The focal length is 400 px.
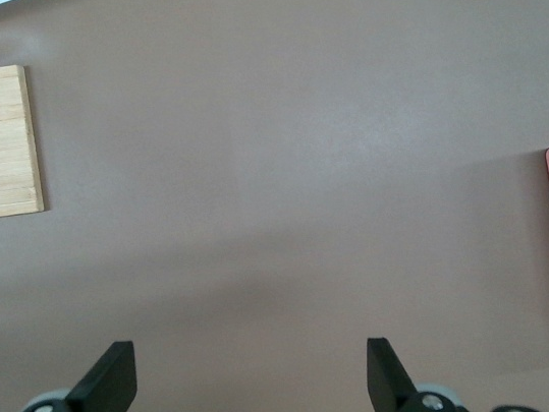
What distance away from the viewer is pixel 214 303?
2.097 ft

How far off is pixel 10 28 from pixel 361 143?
1.961 ft

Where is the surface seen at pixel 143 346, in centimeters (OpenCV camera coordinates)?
(-21.6, 23.2, 65.1)

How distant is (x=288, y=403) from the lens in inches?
25.12

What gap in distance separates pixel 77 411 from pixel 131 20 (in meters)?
0.644

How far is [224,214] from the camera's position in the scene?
2.065 feet

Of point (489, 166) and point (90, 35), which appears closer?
point (489, 166)

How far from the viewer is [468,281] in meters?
0.604

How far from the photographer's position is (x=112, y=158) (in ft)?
2.097

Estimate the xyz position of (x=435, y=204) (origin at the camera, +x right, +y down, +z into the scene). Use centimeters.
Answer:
(24.8, -0.2, 60.2)

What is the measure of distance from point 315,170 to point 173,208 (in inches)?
9.21

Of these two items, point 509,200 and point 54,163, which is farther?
point 54,163

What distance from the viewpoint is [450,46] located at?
0.585m

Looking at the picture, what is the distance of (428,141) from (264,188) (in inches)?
10.32

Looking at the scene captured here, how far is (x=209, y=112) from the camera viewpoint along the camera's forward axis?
24.49 inches

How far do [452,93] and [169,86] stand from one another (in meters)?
0.439

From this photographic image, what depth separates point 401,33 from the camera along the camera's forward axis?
590 millimetres

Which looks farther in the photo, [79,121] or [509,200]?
[79,121]

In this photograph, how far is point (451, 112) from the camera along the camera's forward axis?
0.591 m

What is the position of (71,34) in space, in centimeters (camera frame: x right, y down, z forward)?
(-32.7, -27.8, 63.3)

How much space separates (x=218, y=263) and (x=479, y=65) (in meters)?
0.504
